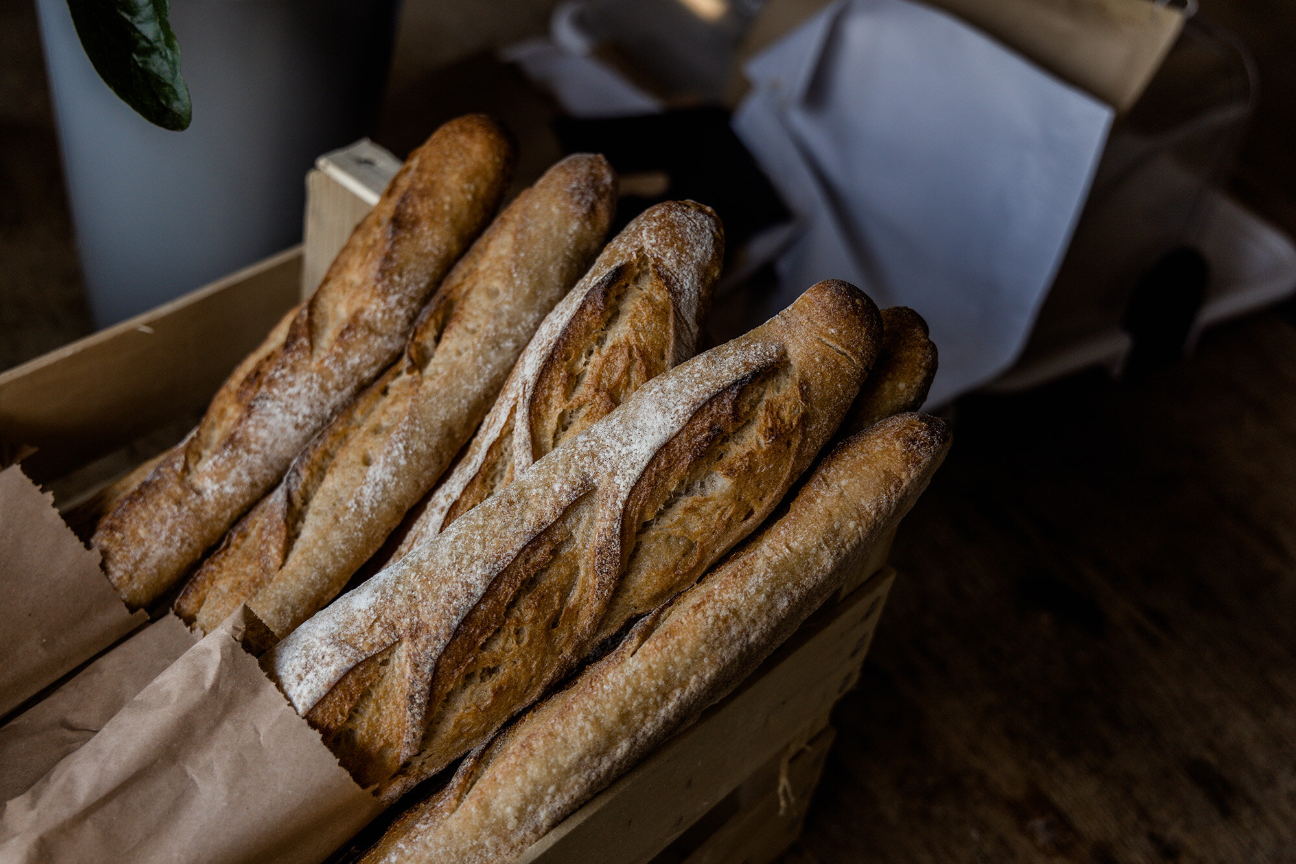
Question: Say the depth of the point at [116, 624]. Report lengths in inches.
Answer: Estimated at 25.2in.

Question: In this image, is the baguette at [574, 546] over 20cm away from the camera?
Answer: yes

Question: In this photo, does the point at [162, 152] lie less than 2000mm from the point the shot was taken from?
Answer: yes

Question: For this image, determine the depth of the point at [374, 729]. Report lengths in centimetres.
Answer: Estimated at 58.3cm.

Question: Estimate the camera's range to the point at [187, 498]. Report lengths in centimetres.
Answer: Looks like 66.8cm.

